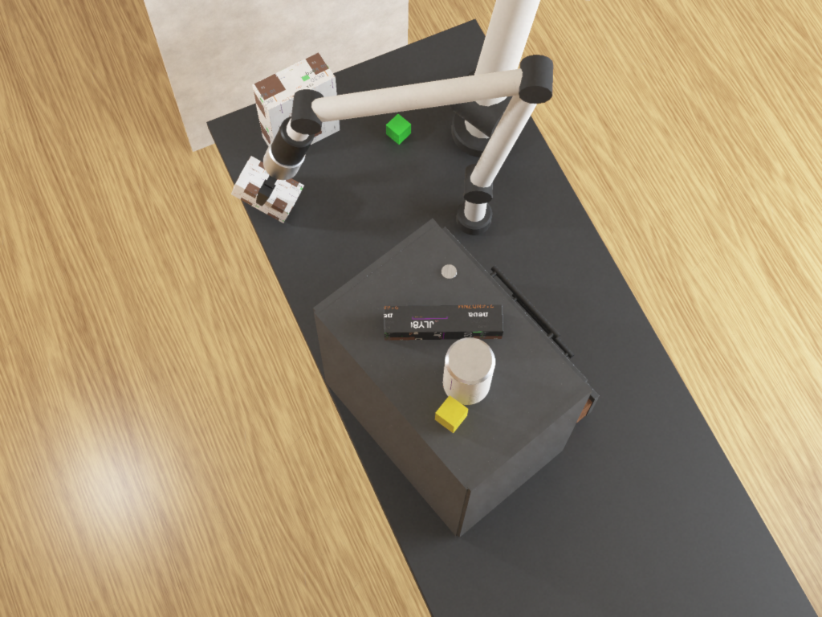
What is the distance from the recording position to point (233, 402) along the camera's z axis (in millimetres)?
2960

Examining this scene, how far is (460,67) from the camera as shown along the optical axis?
8.248ft

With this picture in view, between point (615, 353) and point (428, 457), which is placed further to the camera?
point (615, 353)

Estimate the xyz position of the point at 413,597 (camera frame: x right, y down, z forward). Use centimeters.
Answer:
(0.5, 67.5, 278.8)

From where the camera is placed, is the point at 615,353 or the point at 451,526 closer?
the point at 451,526

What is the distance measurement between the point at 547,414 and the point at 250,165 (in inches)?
31.64

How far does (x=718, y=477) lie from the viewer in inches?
86.23

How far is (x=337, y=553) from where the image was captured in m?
2.823

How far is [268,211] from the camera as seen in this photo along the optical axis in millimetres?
2333

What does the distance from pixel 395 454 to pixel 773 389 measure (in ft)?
4.189

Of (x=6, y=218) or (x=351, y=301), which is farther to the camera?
(x=6, y=218)

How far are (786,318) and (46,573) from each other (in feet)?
6.338

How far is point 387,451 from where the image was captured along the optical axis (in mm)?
2176

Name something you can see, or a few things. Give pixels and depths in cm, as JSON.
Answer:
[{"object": "cube", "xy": [398, 128], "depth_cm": 241.5}, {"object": "coin", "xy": [449, 271], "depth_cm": 194.3}]

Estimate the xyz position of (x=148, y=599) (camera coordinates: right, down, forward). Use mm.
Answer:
(-611, 679, 2779)

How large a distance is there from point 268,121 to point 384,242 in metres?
0.324

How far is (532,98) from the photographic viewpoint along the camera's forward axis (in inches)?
74.71

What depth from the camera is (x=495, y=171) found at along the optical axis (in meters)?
2.152
